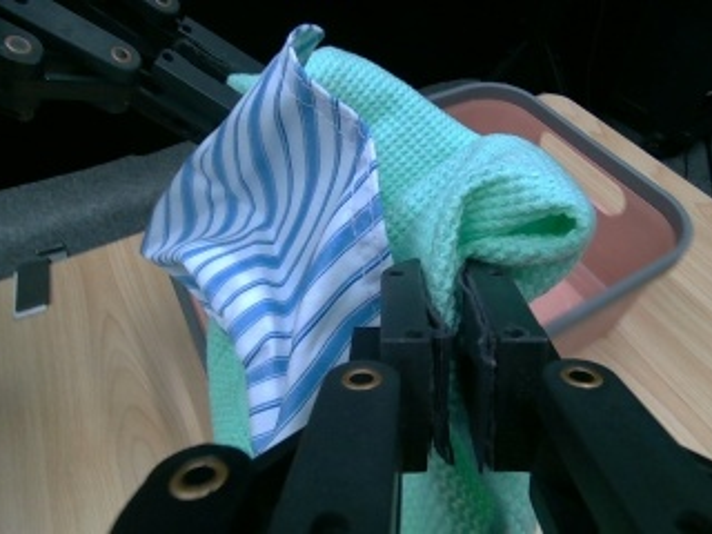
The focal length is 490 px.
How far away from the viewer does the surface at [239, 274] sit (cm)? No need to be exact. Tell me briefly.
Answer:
It's about 15 centimeters away.
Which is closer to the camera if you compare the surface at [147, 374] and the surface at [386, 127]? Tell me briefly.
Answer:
The surface at [386, 127], it seems.
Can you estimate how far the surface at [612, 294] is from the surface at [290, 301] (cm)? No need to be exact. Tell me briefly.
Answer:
About 17 centimeters.
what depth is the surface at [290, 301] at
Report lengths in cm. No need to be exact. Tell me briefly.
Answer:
Close to 13 centimeters.
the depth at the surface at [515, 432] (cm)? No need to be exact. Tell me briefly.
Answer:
It's 7 centimeters away.
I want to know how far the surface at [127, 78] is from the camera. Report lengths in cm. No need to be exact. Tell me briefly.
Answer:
Roughly 14 centimeters.
